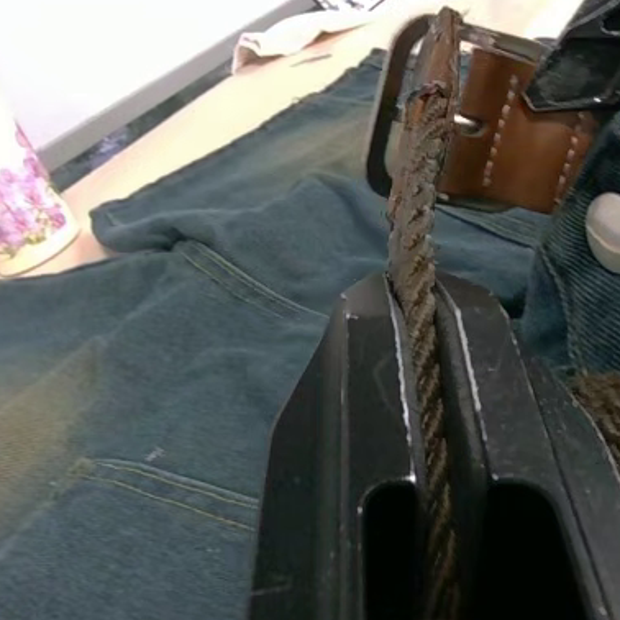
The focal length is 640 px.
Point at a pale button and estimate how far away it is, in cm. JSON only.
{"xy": [615, 232], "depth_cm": 13.1}
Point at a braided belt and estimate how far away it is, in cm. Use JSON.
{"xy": [414, 215], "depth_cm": 8.6}
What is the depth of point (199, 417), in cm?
23.0
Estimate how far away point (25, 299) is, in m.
0.360
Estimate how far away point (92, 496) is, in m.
0.217
